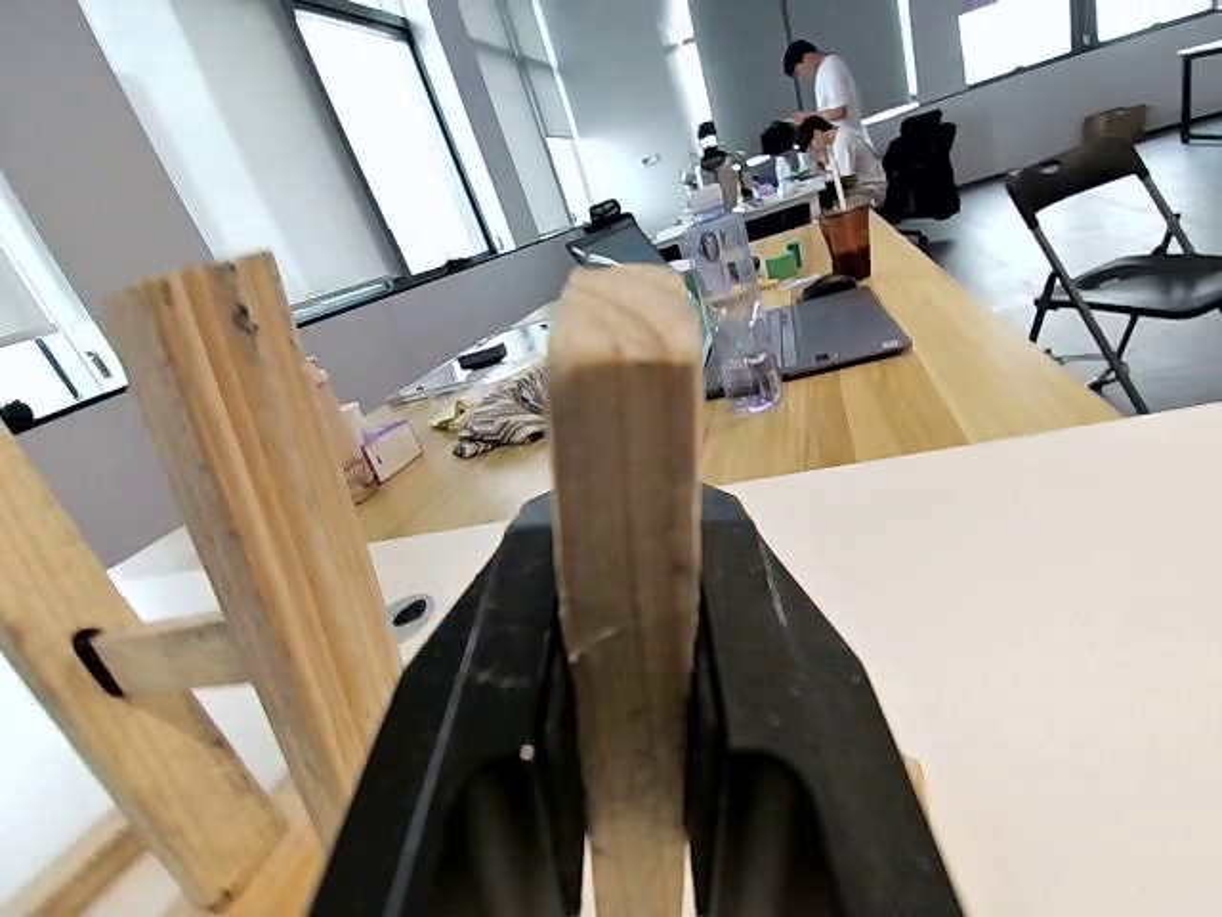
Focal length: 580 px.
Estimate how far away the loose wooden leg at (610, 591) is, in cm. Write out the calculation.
Actual size: about 1.4 cm
Endpoints: (558, 591), (699, 591)
Size in the image = 699 - 558 = 141 px
Depth = focal length * actual size / size in the image = 580 * 1.4 / 141 = 5.8 cm
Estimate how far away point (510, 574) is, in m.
0.068
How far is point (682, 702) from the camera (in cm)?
6.4
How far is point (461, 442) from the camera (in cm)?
82.6
